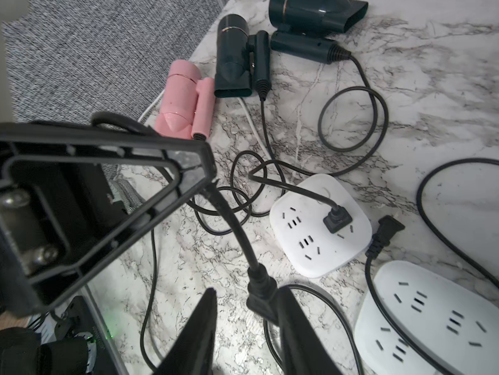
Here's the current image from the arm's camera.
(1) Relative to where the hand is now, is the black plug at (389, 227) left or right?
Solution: right
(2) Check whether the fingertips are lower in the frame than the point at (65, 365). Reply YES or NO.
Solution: NO
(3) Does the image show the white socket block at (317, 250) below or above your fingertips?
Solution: above
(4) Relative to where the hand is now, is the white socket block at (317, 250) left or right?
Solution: right
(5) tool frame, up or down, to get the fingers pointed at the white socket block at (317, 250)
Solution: down
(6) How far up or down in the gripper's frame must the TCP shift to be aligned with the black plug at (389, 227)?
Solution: 5.1cm down
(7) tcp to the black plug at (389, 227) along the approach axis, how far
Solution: approx. 11.7cm
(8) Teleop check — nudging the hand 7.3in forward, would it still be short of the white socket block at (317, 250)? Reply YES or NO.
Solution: NO
